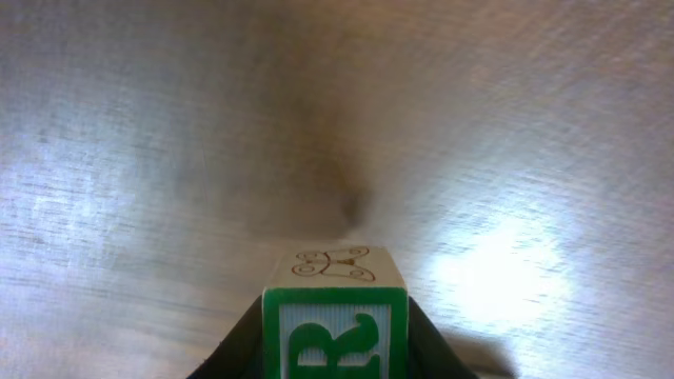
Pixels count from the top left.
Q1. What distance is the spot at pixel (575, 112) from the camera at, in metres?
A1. 0.088 metres

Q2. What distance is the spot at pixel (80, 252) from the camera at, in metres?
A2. 0.122 metres

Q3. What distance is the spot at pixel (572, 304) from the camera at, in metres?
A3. 0.122 metres

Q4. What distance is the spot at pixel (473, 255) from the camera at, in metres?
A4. 0.113 metres

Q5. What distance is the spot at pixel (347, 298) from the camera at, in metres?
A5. 0.067 metres

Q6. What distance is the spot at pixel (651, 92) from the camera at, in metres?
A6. 0.085 metres

